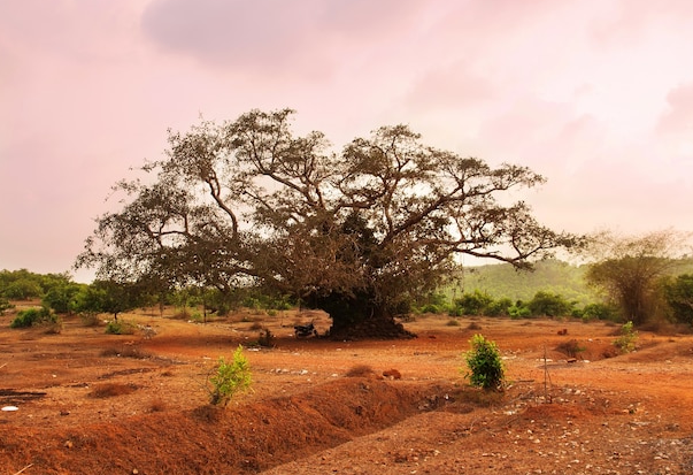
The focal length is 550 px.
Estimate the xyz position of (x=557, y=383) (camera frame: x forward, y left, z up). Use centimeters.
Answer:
(984, -375, -259)

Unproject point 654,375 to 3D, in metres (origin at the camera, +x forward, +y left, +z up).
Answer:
(10.91, -6.05, -2.71)

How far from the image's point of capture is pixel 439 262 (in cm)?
2200

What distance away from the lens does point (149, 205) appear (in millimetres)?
20151

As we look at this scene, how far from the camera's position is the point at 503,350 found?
57.0 ft

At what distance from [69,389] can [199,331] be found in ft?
49.3

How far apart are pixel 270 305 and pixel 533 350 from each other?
29.3 meters

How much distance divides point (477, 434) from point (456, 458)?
104 centimetres

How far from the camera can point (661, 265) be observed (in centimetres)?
2664

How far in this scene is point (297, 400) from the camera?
8.83m

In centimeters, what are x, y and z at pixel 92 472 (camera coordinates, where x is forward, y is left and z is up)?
(639, 293, -270)

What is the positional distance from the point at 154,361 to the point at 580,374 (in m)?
10.6

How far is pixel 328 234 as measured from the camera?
19.8m

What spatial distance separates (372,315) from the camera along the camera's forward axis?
908 inches

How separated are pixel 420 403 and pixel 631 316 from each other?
22.0 meters

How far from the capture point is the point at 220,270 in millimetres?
19461

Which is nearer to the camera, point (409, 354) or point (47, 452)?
point (47, 452)

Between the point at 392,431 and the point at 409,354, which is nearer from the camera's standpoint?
the point at 392,431

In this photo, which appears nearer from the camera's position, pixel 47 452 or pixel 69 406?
pixel 47 452

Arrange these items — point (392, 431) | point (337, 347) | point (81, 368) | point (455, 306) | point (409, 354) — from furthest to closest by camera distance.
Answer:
point (455, 306), point (337, 347), point (409, 354), point (81, 368), point (392, 431)

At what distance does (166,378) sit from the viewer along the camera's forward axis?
11.3m

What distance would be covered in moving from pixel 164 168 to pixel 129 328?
8.13 metres

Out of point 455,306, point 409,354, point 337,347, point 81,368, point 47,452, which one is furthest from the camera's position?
point 455,306
